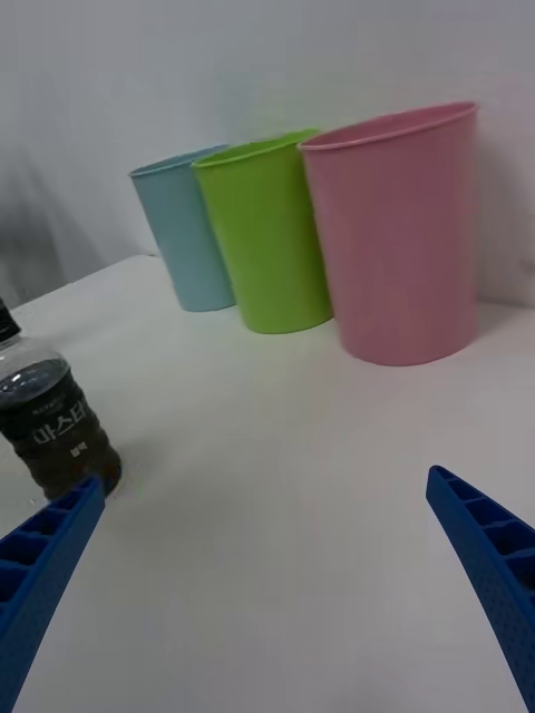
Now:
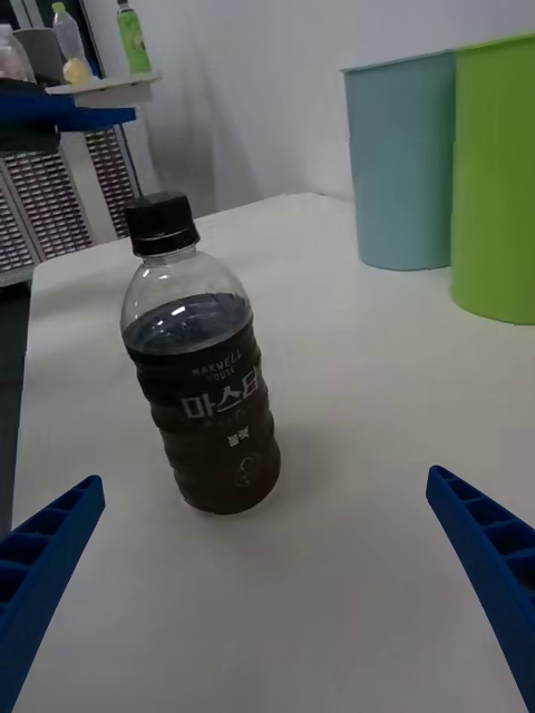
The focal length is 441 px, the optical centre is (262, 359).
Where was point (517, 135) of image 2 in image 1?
[236, 217]
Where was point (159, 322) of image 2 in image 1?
[5, 387]
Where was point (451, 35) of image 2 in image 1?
[206, 138]
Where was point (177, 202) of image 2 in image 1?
[1, 312]
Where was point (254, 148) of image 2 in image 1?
[88, 224]
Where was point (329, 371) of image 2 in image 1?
[156, 397]
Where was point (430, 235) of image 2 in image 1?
[222, 281]
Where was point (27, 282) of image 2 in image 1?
out of view
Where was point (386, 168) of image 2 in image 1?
[176, 240]
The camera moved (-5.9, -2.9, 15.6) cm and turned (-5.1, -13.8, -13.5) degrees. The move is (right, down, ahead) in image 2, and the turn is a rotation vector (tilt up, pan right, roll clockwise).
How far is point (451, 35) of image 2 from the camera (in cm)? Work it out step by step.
Match in image 1: (206, 138)
Lens distortion: too large to triangulate
Estimated depth ≈ 53.2 cm
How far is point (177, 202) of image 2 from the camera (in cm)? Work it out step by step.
Match in image 1: (1, 312)
Lens distortion: small
Corrected for the turn = (1, 312) rotated by (5.1, 13.8, 13.5) degrees = (145, 235)
Parallax in y = 235 - 202 = 33 px
Pixels from centre = 235 - 359 = -124 px
Depth = (focal length × move down - pixels from centre × move ahead) / parallax = (441 × (-2.9) - (-124) × 15.6) / 33 = (-1278.9 - (-1934.4)) / 33 = 655.5 / 33 = 19.9 cm
